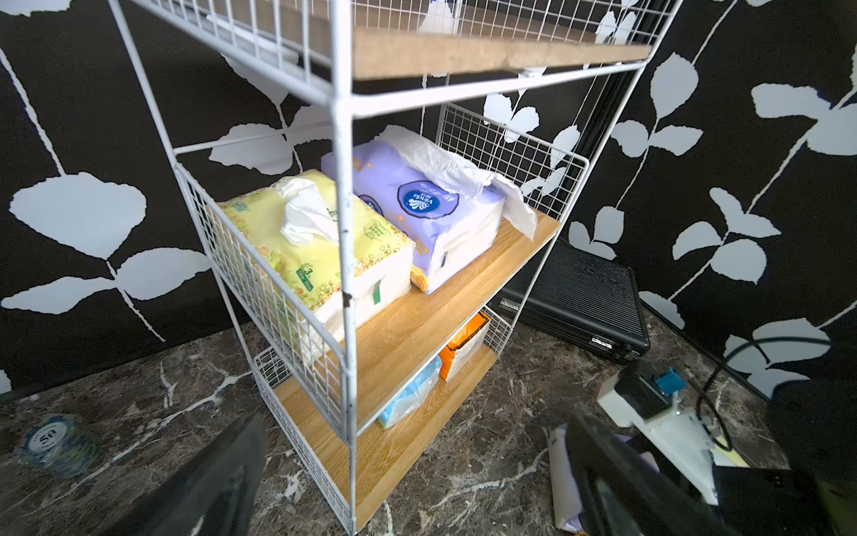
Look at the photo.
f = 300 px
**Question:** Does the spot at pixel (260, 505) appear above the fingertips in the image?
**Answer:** No.

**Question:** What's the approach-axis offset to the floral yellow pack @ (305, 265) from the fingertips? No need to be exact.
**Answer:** Around 9 cm forward.

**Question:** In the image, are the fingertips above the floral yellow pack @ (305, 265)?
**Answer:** No.

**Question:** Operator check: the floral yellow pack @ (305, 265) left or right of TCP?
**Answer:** Left, I think.

